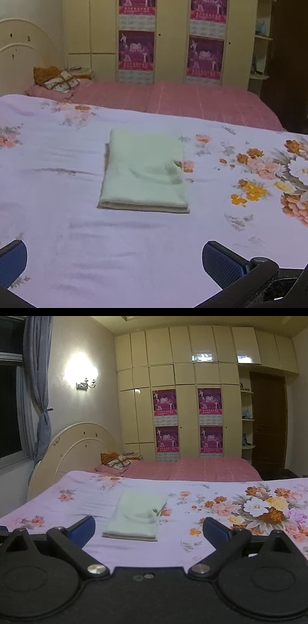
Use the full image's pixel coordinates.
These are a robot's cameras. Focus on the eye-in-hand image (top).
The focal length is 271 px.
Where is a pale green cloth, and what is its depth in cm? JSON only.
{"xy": [143, 174], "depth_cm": 61.6}
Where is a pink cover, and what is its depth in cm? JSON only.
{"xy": [172, 99], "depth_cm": 190.4}
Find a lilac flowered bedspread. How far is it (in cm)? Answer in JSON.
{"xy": [29, 210], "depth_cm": 52.9}
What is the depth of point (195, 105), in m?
1.828
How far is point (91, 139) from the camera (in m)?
0.784
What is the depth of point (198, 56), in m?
2.617
